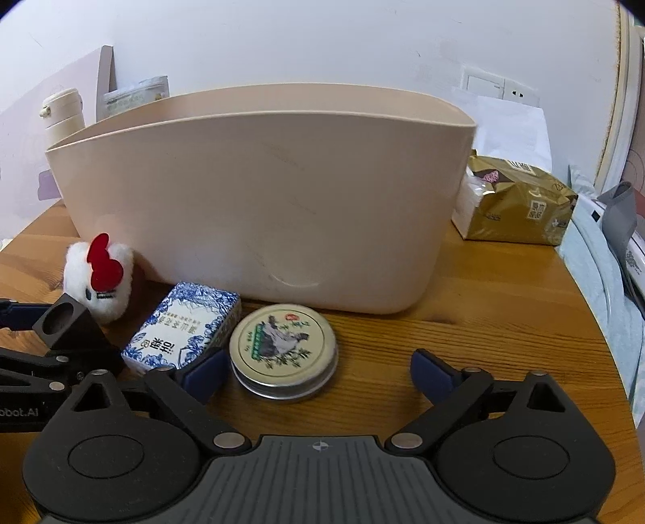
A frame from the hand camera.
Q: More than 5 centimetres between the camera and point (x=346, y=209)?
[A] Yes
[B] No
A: A
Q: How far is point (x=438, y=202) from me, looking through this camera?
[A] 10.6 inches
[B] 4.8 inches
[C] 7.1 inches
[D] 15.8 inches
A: B
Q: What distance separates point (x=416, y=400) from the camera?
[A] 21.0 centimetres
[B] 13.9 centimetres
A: B
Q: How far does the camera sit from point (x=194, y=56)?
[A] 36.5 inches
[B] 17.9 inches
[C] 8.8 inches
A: B
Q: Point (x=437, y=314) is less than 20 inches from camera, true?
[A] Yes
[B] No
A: A
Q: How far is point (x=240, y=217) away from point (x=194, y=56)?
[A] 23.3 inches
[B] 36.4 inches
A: A
